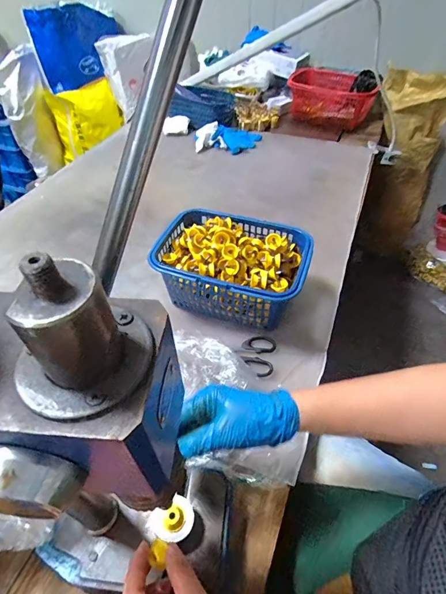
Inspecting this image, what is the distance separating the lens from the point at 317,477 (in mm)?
492

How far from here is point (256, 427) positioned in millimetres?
338

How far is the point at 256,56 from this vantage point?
51.21 inches

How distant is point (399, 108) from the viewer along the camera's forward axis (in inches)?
46.85

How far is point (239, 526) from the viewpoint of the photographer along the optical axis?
0.417 metres

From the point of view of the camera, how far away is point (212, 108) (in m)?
1.130

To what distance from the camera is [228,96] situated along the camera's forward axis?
1144mm

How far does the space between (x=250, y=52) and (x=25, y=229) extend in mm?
1061

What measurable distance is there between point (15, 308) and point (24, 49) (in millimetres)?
1681

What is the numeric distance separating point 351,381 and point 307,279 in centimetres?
36.2

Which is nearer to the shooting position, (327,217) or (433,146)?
(327,217)

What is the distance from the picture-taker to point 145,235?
2.617ft

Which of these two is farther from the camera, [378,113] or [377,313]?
[377,313]

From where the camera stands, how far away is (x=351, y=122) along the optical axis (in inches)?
45.19

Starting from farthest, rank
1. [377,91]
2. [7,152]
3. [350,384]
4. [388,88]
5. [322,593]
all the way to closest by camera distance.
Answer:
[7,152], [388,88], [377,91], [322,593], [350,384]

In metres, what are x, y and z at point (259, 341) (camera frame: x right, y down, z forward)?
(0.060, 0.073, 0.587)

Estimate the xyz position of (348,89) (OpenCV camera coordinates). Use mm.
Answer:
(387, -641, 1110)

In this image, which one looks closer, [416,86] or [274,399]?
[274,399]

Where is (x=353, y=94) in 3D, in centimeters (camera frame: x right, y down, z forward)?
(39.6, -61.4, 109.1)

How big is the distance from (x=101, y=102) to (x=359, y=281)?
1.277m

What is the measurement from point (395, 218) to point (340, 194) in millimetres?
725

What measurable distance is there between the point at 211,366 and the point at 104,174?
2.297 feet

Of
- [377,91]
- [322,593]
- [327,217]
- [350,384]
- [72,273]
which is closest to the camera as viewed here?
[72,273]
